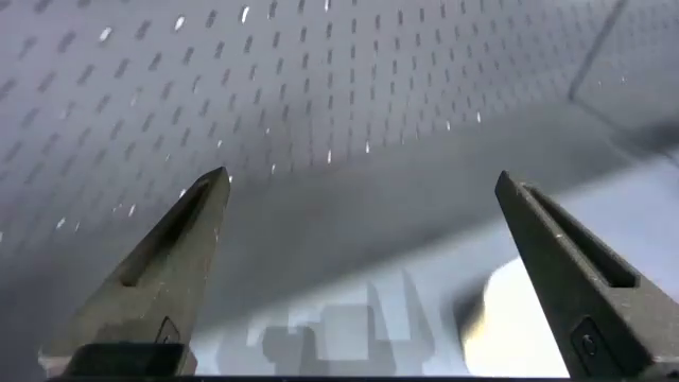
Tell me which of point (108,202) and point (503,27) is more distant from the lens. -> Point (503,27).
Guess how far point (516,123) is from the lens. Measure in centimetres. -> About 51.1 cm.
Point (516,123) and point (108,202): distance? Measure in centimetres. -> About 52.9 cm.
